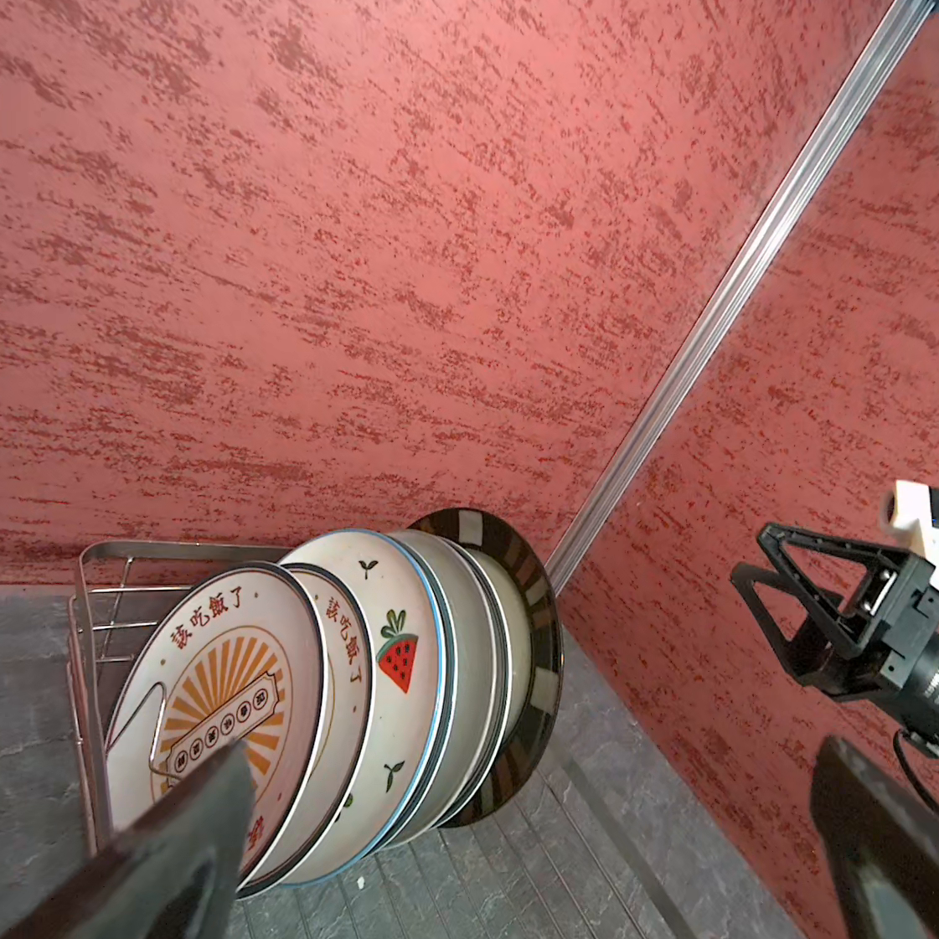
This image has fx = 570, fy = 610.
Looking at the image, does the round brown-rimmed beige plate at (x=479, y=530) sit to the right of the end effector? No.
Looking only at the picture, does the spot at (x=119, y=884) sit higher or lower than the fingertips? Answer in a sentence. In the picture, the spot at (x=119, y=884) appears lower than the fingertips.
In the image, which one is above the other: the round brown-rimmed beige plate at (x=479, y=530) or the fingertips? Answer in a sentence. In the image, the round brown-rimmed beige plate at (x=479, y=530) is above the fingertips.
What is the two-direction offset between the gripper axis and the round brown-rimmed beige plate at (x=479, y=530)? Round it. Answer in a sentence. Aligning the claw with the round brown-rimmed beige plate at (x=479, y=530) in the gripper frame takes 4 cm to the left and 18 cm down.
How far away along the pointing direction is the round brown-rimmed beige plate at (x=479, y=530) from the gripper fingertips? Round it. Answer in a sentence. For the fingertips to be even with the round brown-rimmed beige plate at (x=479, y=530), the arm must advance 33 cm.
